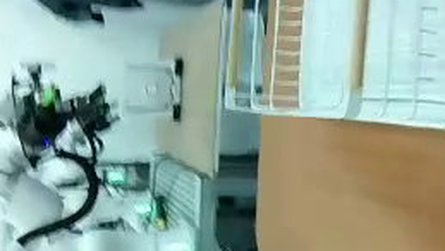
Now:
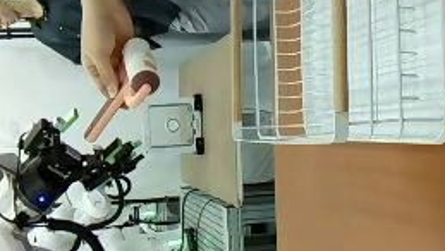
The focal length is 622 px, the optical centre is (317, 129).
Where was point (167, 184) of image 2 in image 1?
[139, 149]
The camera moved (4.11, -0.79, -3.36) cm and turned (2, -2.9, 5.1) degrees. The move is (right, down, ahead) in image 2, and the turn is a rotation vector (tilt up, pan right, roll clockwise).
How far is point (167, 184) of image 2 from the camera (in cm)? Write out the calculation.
In image 1: (139, 149)
Lens distortion: too large to triangulate
Depth by eye: about 305.8 cm
